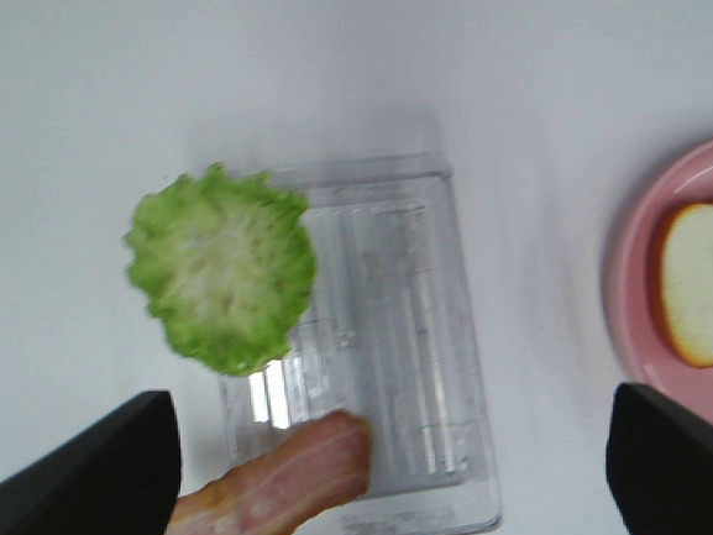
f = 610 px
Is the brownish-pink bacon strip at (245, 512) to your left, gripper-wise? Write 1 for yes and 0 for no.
1
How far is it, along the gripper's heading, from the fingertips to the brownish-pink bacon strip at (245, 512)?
~5.3 inches
